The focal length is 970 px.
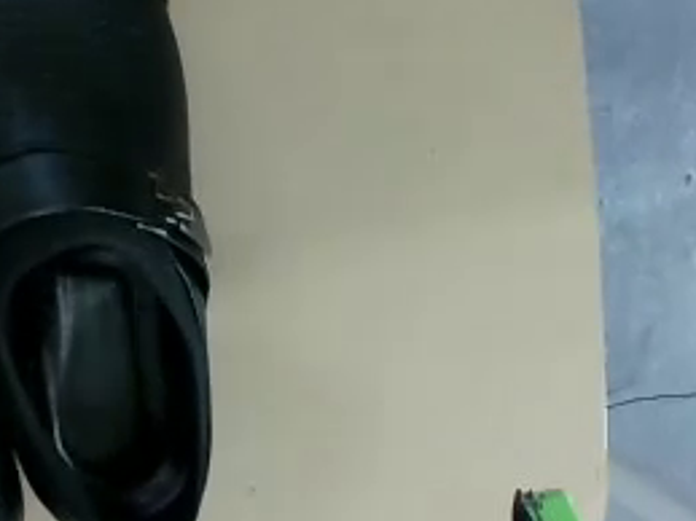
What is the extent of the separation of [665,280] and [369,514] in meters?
1.24

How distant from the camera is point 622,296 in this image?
1.55 m

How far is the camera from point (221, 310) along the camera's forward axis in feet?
1.30

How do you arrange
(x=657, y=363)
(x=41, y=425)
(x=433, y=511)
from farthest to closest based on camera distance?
1. (x=657, y=363)
2. (x=433, y=511)
3. (x=41, y=425)

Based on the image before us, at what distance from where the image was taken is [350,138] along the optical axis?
0.40 metres

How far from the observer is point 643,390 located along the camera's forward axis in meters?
1.60

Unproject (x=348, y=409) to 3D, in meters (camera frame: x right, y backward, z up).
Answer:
(0.000, -0.426, -0.065)

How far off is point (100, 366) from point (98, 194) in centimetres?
6.1

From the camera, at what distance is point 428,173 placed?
414 mm

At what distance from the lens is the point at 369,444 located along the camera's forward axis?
433 mm

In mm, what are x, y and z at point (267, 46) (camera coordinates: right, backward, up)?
(-31, -380, 85)

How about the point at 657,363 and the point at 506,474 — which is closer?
the point at 506,474

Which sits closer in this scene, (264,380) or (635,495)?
(264,380)

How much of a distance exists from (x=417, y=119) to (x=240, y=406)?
5.61 inches

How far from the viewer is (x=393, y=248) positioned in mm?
416

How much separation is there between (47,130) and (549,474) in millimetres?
302

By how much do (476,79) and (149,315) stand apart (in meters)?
0.18

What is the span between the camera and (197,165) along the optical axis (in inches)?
15.00

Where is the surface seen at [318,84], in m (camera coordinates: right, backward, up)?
(-0.011, -0.390, 0.071)

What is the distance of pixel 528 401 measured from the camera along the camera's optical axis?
17.94 inches

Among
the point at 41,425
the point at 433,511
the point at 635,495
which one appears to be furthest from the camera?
the point at 635,495

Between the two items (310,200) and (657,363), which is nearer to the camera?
(310,200)

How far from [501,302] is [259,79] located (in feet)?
0.49
